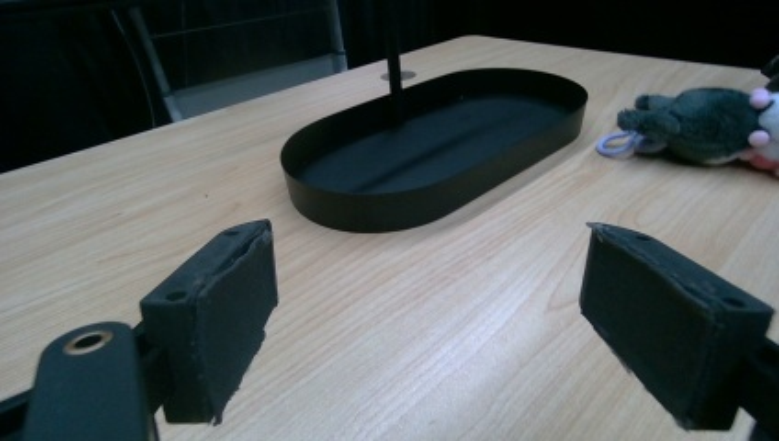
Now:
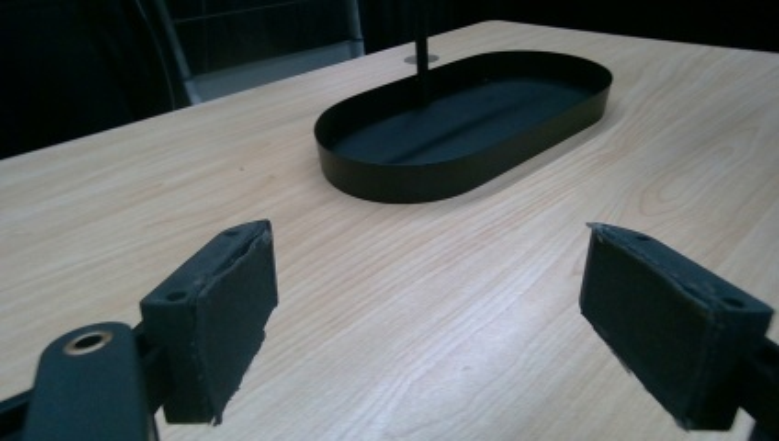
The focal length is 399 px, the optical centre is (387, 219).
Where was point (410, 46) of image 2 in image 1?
[385, 64]
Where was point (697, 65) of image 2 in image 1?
[671, 81]
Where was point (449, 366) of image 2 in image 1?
[414, 420]
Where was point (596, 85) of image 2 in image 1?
[572, 103]
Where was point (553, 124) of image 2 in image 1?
[528, 145]
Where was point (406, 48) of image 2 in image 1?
[383, 65]
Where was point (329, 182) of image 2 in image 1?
[297, 210]
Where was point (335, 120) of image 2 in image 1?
[303, 144]
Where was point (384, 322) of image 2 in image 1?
[347, 369]
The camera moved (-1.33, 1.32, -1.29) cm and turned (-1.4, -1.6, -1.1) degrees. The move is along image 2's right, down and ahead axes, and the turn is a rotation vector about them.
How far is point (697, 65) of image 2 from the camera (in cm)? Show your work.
In image 1: (671, 81)
Lens distortion: small
Corrected for the turn = (671, 81) rotated by (1.4, 1.6, 1.1) degrees = (694, 73)
Disparity in y = 73 - 65 = 8 px, too small to triangulate
Depth ≈ 45.0 cm
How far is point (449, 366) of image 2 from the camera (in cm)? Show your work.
In image 1: (414, 420)
Lens distortion: small
Corrected for the turn = (414, 420) rotated by (1.4, 1.6, 1.1) degrees = (421, 409)
Disparity in y = 409 - 366 = 43 px
Pixels from centre = 409 - 219 = 190 px
Depth = (focal length × move down - pixels from centre × move ahead) / disparity = (399 × 1.32 - 190 × (-1.29)) / 43 = (526.68 - (-245.1)) / 43 = 771.78 / 43 = 17.9 cm
